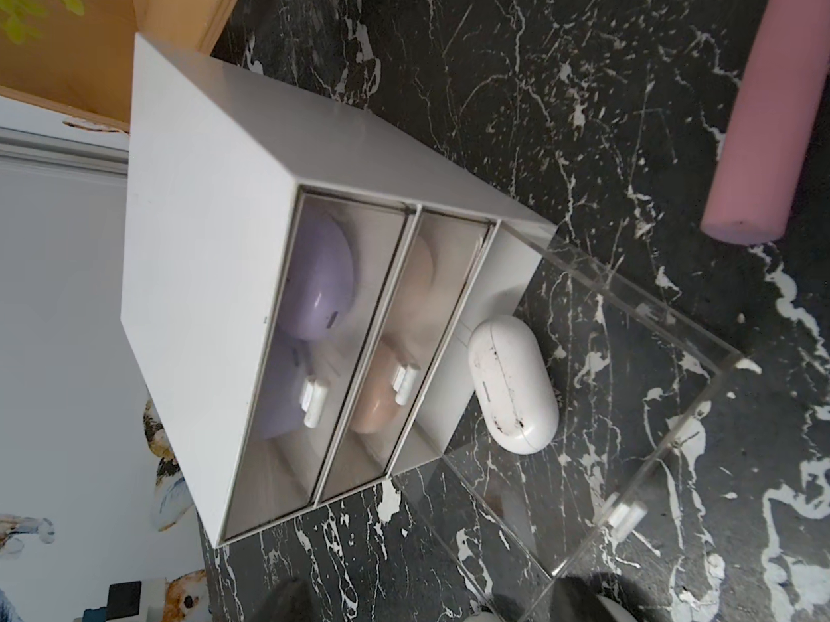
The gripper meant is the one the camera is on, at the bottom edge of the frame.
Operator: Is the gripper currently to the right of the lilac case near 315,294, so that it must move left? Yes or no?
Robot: Yes.
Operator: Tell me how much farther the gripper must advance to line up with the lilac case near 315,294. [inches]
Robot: 4 in.
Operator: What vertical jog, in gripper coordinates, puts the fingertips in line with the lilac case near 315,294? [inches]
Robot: Up 1 in.
